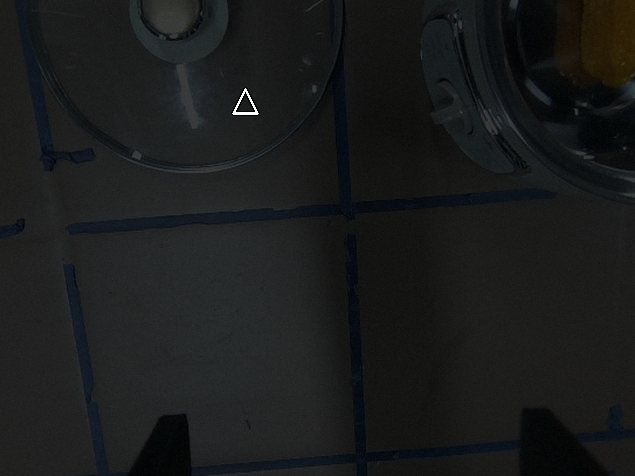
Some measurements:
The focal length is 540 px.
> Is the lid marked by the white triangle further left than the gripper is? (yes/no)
yes
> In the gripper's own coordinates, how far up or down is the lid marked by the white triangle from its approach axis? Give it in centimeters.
up 13.2 centimeters
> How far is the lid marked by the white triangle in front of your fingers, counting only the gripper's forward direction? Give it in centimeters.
~29.1 centimeters
